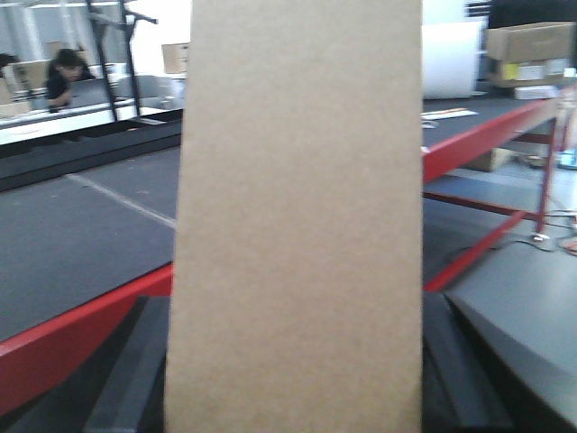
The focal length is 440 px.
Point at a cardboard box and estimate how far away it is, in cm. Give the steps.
Location: (302, 181)
Opposite edges: (177, 216), (421, 216)
Size in pixels = 421 − 177 = 244 px
Real size ≈ 4.9 cm
Distance = focal length × real size ÷ size in pixels = 440 × 4.9 ÷ 244 = 8.8 cm
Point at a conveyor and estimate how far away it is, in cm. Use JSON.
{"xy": [80, 225], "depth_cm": 103.6}
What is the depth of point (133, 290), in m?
0.732
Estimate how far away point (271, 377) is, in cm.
8.3
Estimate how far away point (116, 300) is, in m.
0.715
